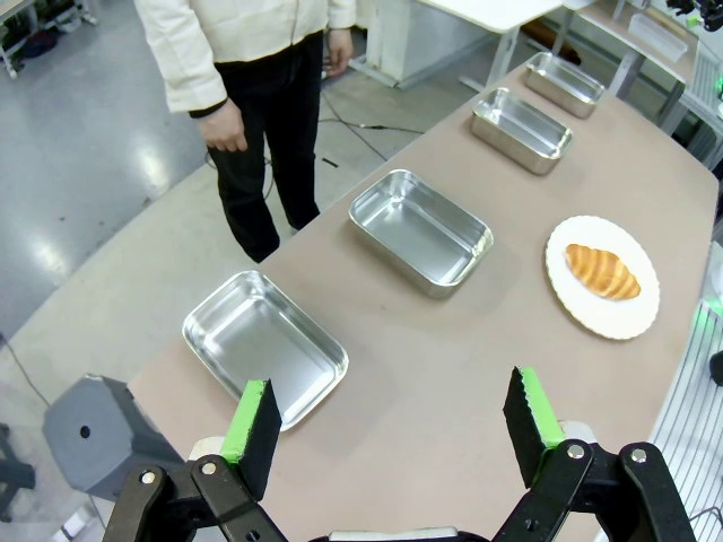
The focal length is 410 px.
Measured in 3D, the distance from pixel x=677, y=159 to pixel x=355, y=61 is 199cm.
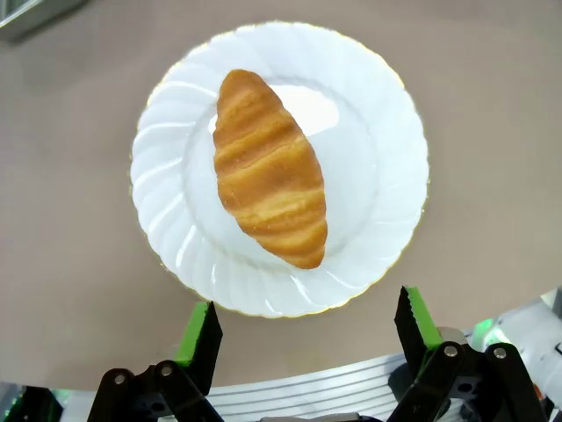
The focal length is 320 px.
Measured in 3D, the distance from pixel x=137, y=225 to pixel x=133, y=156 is 6cm.
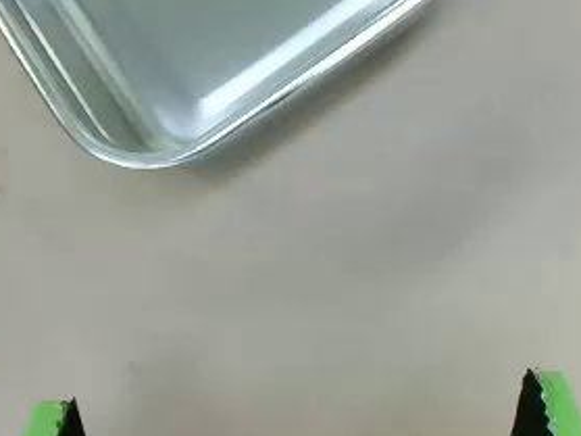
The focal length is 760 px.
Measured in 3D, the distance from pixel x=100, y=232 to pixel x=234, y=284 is 5cm.
